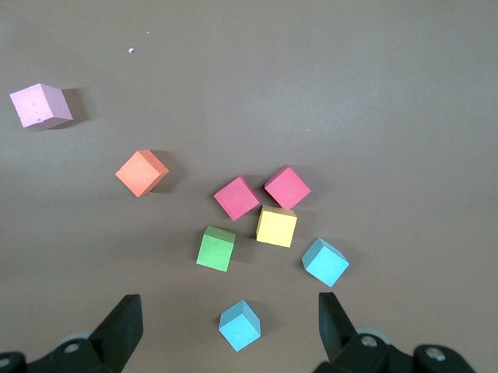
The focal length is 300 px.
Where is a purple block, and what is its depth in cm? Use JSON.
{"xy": [40, 104], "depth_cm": 53.0}
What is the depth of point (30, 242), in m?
0.626
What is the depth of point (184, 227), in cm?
61.9
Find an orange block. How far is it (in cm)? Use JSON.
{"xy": [141, 174], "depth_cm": 53.9}
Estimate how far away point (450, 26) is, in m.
0.550
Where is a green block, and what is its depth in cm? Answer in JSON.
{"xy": [216, 245], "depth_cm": 56.1}
